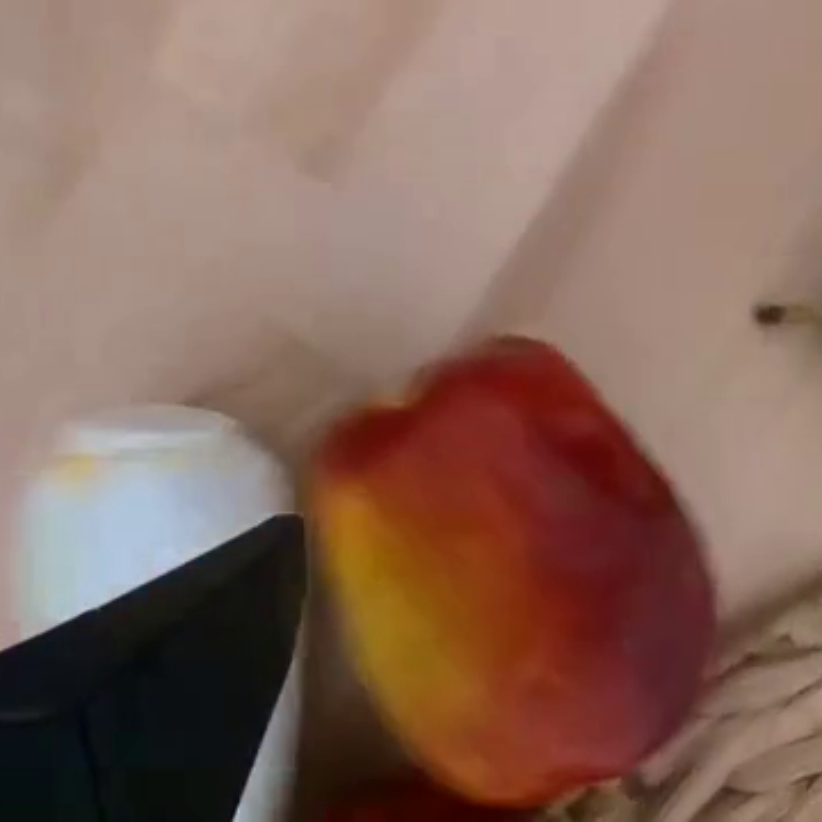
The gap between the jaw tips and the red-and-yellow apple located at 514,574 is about 0.014 meters.
